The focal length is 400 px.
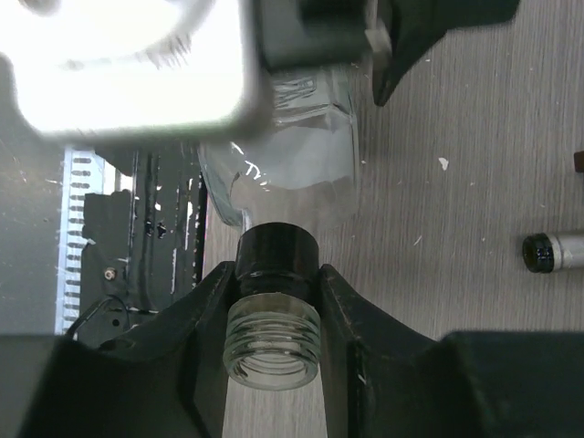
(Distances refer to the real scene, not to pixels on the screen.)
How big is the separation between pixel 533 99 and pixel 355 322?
0.304 m

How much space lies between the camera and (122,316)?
335 mm

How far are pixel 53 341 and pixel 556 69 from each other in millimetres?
375

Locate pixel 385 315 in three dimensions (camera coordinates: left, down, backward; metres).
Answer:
(-0.022, 0.023, -0.093)

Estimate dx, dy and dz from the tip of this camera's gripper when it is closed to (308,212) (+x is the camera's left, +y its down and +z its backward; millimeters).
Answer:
(-14, -23, -17)

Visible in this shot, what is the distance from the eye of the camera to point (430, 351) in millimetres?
41

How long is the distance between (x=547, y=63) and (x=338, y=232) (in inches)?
8.15

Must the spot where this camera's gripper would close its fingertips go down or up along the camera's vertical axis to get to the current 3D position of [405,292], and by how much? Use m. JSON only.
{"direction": "down", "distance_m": 0.040}

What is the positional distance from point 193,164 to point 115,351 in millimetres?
282

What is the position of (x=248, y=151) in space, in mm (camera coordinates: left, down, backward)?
(18, -28, -163)

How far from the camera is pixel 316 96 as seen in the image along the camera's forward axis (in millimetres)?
163

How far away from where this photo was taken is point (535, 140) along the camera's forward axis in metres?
0.310

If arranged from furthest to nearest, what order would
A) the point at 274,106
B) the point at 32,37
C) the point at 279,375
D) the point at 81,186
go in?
the point at 81,186
the point at 274,106
the point at 279,375
the point at 32,37

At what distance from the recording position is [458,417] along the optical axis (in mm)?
37

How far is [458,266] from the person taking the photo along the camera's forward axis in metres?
0.316

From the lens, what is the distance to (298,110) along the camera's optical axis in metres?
0.162

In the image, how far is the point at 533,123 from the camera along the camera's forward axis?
1.017ft

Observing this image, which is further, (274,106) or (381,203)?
(381,203)

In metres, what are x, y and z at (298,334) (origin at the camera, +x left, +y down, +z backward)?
(-0.002, 0.034, -0.117)

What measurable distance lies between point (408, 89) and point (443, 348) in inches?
12.29

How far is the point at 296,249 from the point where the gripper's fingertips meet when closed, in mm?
21

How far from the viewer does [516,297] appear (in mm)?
312

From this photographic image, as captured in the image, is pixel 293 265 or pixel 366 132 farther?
pixel 366 132

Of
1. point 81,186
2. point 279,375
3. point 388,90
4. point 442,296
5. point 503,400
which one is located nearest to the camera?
point 503,400

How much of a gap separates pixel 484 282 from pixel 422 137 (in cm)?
12.5

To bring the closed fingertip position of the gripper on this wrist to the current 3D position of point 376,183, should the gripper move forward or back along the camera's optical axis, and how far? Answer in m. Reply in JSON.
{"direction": "forward", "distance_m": 0.173}

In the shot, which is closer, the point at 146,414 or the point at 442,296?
the point at 146,414
